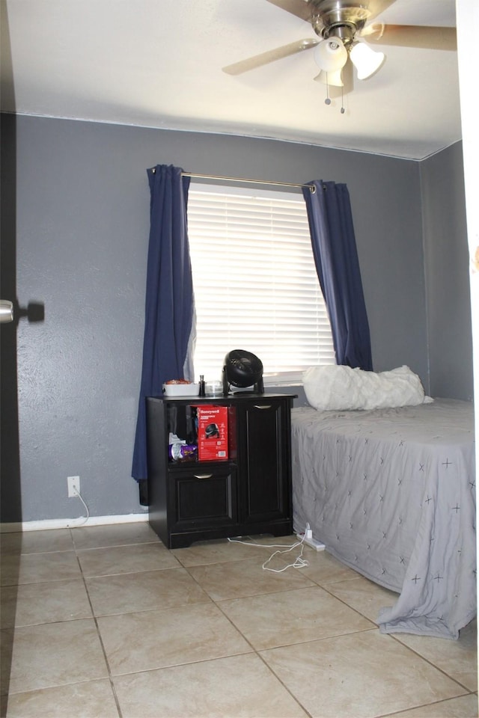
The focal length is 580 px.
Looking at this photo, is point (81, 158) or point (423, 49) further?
point (81, 158)

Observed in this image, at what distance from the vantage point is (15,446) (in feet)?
11.3

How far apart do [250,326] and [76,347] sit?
117 cm

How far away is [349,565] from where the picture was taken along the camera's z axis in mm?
2686

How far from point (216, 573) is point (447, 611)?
1.06 meters

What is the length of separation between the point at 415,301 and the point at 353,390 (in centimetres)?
139

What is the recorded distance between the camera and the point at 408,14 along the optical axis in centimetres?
281

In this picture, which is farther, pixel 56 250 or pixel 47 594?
pixel 56 250

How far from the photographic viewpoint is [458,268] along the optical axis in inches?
168

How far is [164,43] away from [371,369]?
8.08ft

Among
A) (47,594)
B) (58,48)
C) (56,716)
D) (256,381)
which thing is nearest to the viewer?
(56,716)

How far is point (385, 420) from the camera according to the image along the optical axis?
2.94 m

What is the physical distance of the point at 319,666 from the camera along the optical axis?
5.90ft

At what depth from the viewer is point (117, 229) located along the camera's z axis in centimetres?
373

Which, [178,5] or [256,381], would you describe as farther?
[256,381]

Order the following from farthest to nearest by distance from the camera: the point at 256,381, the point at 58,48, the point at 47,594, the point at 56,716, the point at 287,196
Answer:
the point at 287,196, the point at 256,381, the point at 58,48, the point at 47,594, the point at 56,716

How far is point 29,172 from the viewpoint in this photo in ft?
11.7

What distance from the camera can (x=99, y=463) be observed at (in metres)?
3.62

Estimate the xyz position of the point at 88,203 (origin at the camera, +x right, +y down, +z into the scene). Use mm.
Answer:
(-958, -991, 3672)

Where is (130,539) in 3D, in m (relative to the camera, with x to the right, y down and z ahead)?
(-0.61, 1.02, 3.26)

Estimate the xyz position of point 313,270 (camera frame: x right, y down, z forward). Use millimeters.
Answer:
(542, -645, 4207)

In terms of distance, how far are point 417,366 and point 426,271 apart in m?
0.76

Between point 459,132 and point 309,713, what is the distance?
3.87 meters
